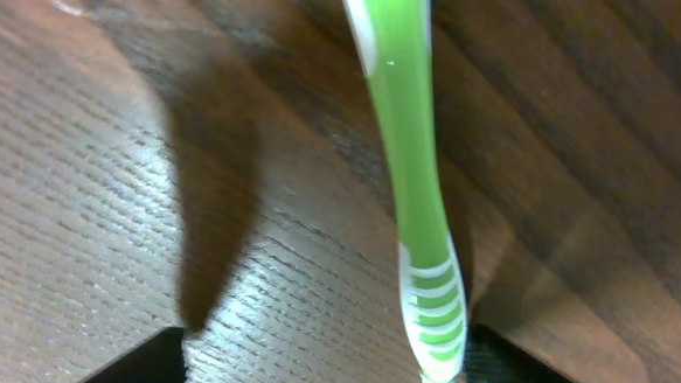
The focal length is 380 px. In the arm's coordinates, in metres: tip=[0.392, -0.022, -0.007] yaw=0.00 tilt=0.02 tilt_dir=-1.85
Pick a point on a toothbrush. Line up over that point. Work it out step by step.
Toothbrush: at (390, 22)
Where the gripper would land: (313, 333)
Gap right in the image ≈ 0.012 m
Gap up in the image ≈ 0.073 m
Image right, in the arm's axes = (cos(yaw), sin(yaw)) = (cos(0.00), sin(0.00)) = (1.000, 0.000)
Image up, in the arm's axes = (-sin(yaw), cos(yaw)) = (0.000, 1.000)
Move = gap right * image right + gap up * image up = 0.012 * (1.000, 0.000) + 0.073 * (0.000, 1.000) = (0.012, 0.073) m
New position = tip + move = (0.392, -0.022) + (0.012, 0.073) = (0.404, 0.051) m
Distance to move = sqrt(0.012^2 + 0.073^2) = 0.074 m
Lined up to begin with (within 0.02 m)? 0.074 >= 0.02, so no
